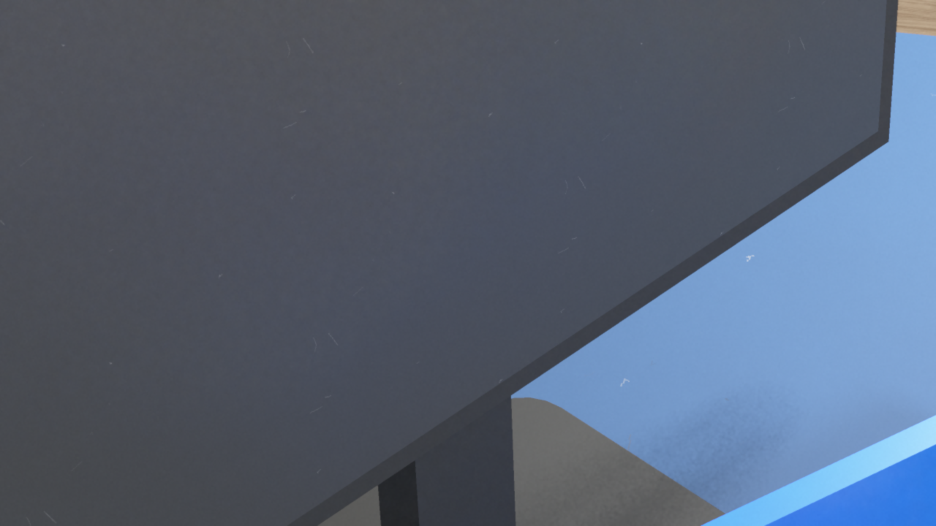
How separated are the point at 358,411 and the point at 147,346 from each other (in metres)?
0.130

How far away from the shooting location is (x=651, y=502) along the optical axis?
50.70 inches

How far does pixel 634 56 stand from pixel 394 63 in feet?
0.456

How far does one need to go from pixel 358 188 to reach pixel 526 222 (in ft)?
0.346

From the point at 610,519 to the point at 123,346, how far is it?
1.113 ft

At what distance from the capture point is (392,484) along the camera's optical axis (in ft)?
3.951

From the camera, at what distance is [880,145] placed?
1.315 metres

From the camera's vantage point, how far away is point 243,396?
1.066 meters

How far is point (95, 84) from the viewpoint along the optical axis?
0.940 meters

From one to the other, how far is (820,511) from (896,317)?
28.3cm

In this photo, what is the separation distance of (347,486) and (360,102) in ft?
0.579

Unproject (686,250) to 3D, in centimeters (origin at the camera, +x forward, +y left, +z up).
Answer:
(123.7, -9.3, 0.5)

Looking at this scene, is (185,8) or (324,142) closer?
(185,8)

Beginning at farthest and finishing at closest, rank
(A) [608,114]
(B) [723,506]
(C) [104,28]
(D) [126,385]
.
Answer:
(B) [723,506]
(A) [608,114]
(D) [126,385]
(C) [104,28]

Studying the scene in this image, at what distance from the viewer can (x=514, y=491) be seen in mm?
1244

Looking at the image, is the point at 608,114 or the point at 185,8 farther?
the point at 608,114

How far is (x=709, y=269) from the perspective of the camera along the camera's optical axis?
1.430 m

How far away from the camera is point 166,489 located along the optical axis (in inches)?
41.67

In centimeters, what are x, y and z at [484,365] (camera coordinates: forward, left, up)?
(116.8, -0.7, -4.1)

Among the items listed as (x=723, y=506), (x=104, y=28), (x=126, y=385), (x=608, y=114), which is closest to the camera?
(x=104, y=28)

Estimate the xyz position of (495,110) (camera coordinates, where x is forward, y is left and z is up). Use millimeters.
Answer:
(1098, -10, 58)

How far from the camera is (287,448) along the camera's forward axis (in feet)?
3.606

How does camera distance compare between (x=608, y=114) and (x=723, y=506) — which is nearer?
(x=608, y=114)
